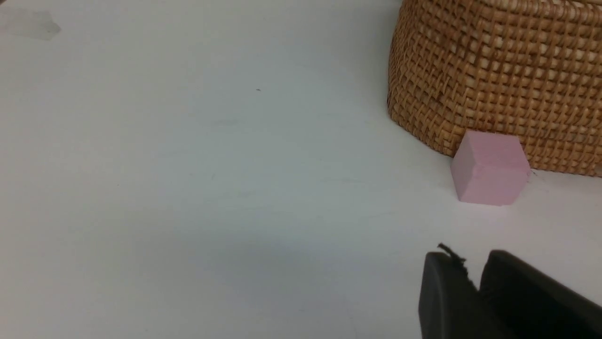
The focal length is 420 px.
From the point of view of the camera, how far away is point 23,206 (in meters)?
0.271

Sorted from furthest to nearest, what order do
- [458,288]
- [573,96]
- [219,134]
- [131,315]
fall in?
[219,134], [573,96], [131,315], [458,288]

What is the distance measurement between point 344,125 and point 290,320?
18.0cm

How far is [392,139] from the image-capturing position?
0.348 metres

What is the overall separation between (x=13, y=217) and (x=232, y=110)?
6.79 inches

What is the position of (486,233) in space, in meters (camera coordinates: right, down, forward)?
(0.121, 0.039, 0.281)

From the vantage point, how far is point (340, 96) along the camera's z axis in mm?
386

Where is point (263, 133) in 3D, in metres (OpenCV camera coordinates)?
(-0.032, -0.033, 0.341)

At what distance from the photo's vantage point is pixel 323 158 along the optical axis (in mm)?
323

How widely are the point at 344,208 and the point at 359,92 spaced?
0.147m

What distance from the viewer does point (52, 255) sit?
0.247m

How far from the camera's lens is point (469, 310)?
0.083 m

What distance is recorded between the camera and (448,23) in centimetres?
28.1

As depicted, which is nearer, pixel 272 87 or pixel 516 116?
pixel 516 116

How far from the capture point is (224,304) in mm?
232

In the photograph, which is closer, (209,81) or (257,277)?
(257,277)

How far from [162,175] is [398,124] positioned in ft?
0.641

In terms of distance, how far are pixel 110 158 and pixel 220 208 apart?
0.095m

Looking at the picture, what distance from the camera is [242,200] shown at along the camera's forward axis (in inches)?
11.31

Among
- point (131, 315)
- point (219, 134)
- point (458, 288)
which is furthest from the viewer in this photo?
point (219, 134)

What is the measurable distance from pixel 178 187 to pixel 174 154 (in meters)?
0.034

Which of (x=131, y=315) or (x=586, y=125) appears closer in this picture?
(x=131, y=315)

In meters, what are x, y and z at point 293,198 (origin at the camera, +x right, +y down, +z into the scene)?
(-0.007, 0.017, 0.292)
